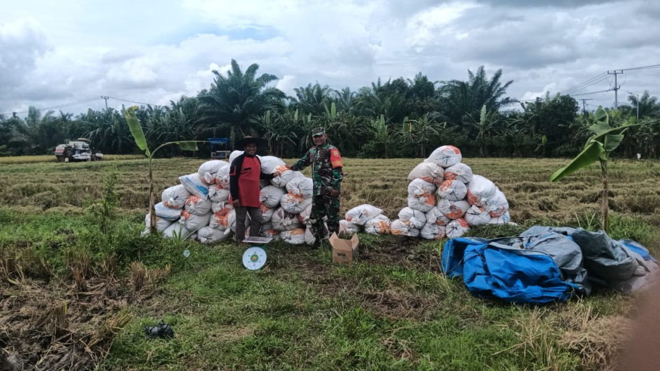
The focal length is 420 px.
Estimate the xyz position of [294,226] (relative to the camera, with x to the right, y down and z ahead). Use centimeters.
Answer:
(-49, 56, 576)

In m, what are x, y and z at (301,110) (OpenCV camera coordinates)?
(-2.15, -5.68, 31.59)

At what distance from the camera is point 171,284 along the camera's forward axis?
4.14 meters

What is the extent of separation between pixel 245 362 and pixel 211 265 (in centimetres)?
211

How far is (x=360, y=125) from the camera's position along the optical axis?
84.0 feet

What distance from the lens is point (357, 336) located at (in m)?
3.06

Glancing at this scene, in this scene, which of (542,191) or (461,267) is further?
(542,191)

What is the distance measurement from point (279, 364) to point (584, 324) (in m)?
2.12

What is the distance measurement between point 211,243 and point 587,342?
4423 mm

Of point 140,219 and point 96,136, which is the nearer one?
point 140,219

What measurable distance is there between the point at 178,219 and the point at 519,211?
17.9 feet

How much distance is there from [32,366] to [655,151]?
2576 centimetres

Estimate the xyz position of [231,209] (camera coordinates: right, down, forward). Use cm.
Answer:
(-136, 33, 580)

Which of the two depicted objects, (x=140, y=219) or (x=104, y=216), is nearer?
(x=104, y=216)

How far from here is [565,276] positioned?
3.66 m

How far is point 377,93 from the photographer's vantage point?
33.6 meters

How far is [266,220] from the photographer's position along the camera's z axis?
580cm

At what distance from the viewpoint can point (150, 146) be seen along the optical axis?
31547 millimetres

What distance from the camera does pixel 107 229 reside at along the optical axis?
16.4ft

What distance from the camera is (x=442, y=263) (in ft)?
14.3

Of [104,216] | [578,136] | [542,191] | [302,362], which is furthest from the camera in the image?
[578,136]

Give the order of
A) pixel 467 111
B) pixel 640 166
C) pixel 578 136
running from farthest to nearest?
pixel 467 111
pixel 578 136
pixel 640 166

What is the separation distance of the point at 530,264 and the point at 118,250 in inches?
166
